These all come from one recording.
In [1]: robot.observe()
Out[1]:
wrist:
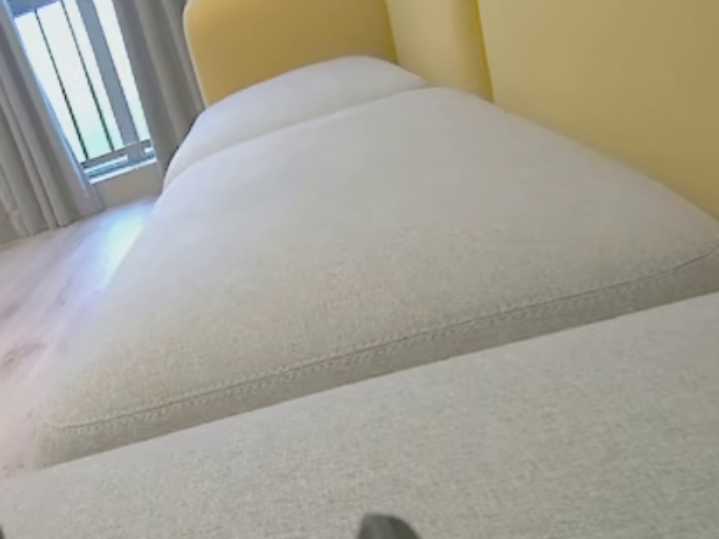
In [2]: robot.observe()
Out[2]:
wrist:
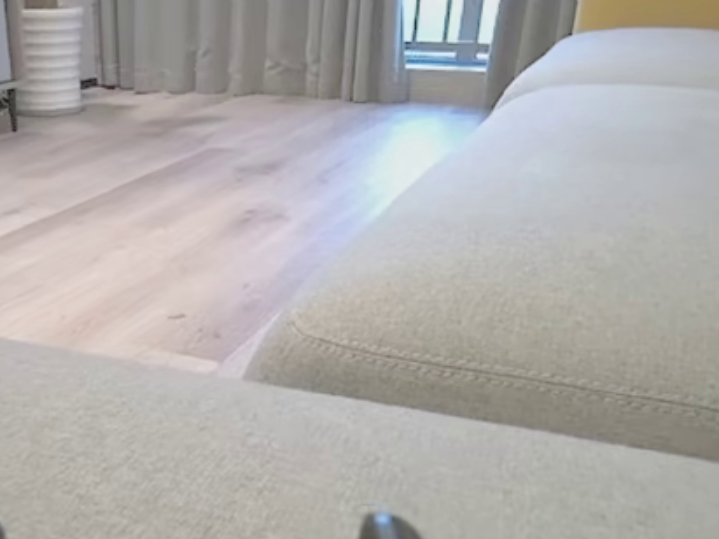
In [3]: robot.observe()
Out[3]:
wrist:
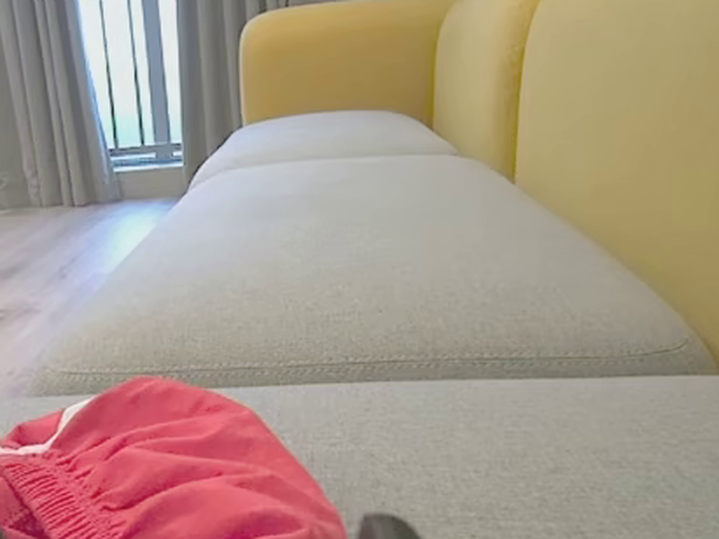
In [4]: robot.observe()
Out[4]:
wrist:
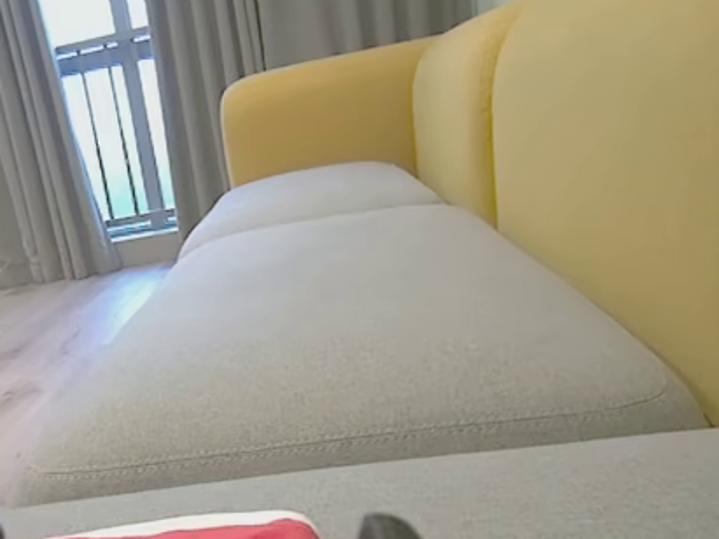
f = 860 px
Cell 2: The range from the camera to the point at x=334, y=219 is 2.12 metres.
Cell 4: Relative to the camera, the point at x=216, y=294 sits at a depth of 1.09 metres.
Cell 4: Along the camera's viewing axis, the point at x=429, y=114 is 2.44 metres out.
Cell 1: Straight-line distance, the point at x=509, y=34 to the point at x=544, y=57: 0.21 metres.
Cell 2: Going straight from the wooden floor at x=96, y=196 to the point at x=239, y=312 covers 0.88 metres.
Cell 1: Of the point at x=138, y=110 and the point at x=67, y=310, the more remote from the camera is the point at x=138, y=110.
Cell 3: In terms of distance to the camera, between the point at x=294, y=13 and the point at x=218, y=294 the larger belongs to the point at x=294, y=13.
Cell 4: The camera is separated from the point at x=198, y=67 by 3.77 metres.
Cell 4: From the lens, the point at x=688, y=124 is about 0.79 metres away.
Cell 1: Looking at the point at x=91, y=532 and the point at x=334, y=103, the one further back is the point at x=334, y=103.
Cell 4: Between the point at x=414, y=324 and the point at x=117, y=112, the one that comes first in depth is the point at x=414, y=324.
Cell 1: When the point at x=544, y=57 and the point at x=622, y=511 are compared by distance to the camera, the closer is the point at x=622, y=511.
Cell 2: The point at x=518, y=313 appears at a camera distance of 0.54 metres.
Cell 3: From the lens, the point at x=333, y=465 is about 0.38 metres away.
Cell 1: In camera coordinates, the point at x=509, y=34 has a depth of 1.46 metres.
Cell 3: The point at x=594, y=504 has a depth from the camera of 0.35 metres.
